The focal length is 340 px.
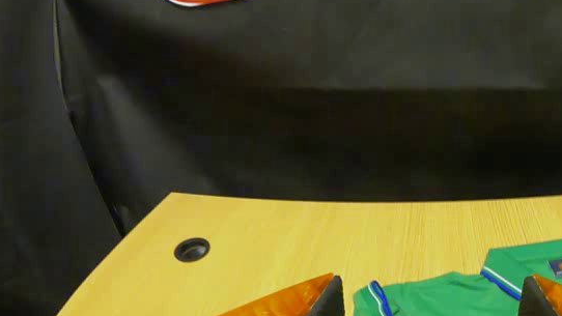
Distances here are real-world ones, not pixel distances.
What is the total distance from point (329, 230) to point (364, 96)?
185 mm

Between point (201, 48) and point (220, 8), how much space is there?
2.70 inches

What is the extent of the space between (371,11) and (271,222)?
31.2cm

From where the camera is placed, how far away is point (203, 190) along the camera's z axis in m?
0.573

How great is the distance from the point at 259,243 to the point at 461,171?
27.7cm

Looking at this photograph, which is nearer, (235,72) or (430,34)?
(430,34)

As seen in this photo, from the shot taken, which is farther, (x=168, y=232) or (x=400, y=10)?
(x=168, y=232)

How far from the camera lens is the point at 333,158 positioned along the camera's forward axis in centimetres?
44.5

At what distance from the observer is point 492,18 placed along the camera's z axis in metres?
0.271

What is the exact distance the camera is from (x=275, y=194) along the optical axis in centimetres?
51.7

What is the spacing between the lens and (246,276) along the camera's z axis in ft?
1.094

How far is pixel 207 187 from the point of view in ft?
1.864

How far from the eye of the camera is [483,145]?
0.350 m

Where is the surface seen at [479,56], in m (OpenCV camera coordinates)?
(0.214, -0.129, 0.298)

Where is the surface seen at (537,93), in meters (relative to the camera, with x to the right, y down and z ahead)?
(0.288, -0.080, 0.284)

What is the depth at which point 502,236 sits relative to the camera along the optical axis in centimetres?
28.3

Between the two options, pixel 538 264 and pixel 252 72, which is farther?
pixel 252 72

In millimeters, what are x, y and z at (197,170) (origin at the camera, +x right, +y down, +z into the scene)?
(-147, 27, 560)

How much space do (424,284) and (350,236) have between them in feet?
0.357

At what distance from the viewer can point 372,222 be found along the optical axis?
0.370 meters

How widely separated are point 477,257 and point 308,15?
361 millimetres
